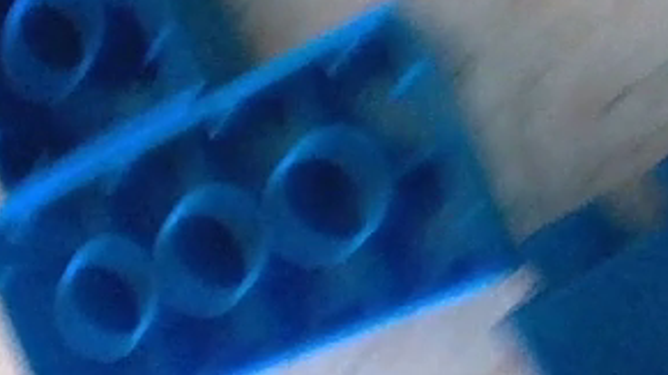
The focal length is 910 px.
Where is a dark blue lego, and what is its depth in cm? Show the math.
Pixel: (263, 219)
Endpoints: (182, 97), (294, 354)
Size in the image = √((294 - 182)² + (354 - 97)²) = 280 px
Actual size ≈ 3.2 cm
Depth = focal length × actual size / size in the image = 910 × 3.2 / 280 = 10.4 cm
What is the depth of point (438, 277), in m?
0.100
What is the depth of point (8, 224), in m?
0.115
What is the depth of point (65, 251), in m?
0.115
